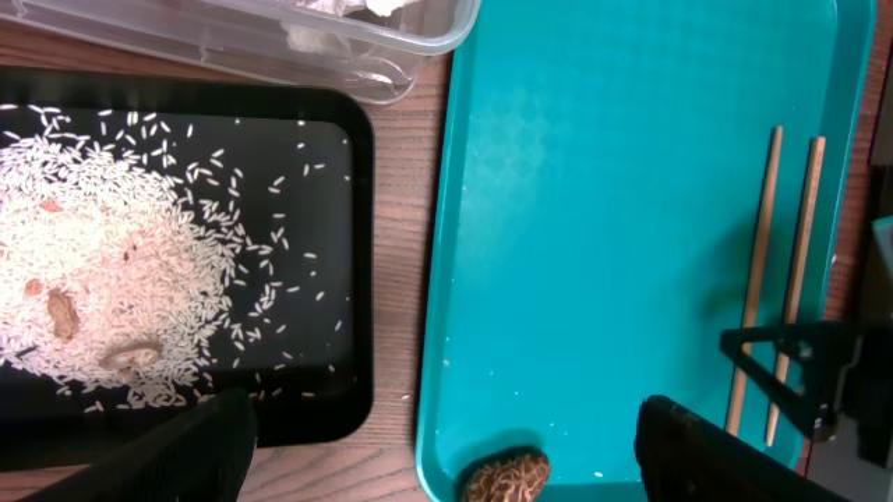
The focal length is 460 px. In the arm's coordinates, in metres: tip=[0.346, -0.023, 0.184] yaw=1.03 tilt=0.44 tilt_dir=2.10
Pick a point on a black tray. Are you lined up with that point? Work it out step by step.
Black tray: pixel (50, 437)
Going straight down, the gripper lands at: (378, 283)
Offset right in the image ≈ -0.174 m
Offset up in the image ≈ -0.079 m
Image right, in the arm's axes = (cos(yaw), sin(yaw)) = (cos(1.03), sin(1.03)) = (0.515, 0.857)
Image up, in the arm's axes = (-sin(yaw), cos(yaw)) = (-0.857, 0.515)
Move = offset right × image right + offset up × image up = -0.174 × (0.515, 0.857) + (-0.079) × (-0.857, 0.515) = (-0.022, -0.190) m
Goal = tip + move = (0.346, -0.023) + (-0.022, -0.190) = (0.324, -0.213) m
Length of the move = √((-0.022)² + (-0.190)²) = 0.191 m
Lined up (within 0.02 m)? 0.191 ≥ 0.02, so no
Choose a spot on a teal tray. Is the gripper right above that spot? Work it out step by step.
Teal tray: pixel (621, 98)
Going straight down, the gripper lands at: (378, 283)
Offset right in the image ≈ 0.161 m
Offset up in the image ≈ 0.122 m
Image right, in the arm's axes = (cos(yaw), sin(yaw)) = (cos(1.03), sin(1.03)) = (0.515, 0.857)
Image up, in the arm's axes = (-sin(yaw), cos(yaw)) = (-0.857, 0.515)
Move = offset right × image right + offset up × image up = 0.161 × (0.515, 0.857) + 0.122 × (-0.857, 0.515) = (-0.022, 0.201) m
Goal = tip + move = (0.346, -0.023) + (-0.022, 0.201) = (0.324, 0.178) m
Length of the move = √((-0.022)² + 0.201²) = 0.202 m
Lined up (within 0.02 m)? 0.202 ≥ 0.02, so no
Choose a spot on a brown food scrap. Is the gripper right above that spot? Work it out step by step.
Brown food scrap: pixel (60, 306)
Going straight down, the gripper lands at: (378, 283)
Offset right in the image ≈ -0.167 m
Offset up in the image ≈ -0.008 m
Image right, in the arm's axes = (cos(yaw), sin(yaw)) = (cos(1.03), sin(1.03)) = (0.515, 0.857)
Image up, in the arm's axes = (-sin(yaw), cos(yaw)) = (-0.857, 0.515)
Move = offset right × image right + offset up × image up = -0.167 × (0.515, 0.857) + (-0.008) × (-0.857, 0.515) = (-0.079, -0.147) m
Goal = tip + move = (0.346, -0.023) + (-0.079, -0.147) = (0.267, -0.170) m
Length of the move = √((-0.079)² + (-0.147)²) = 0.167 m
Lined up (within 0.02 m)? 0.167 ≥ 0.02, so no
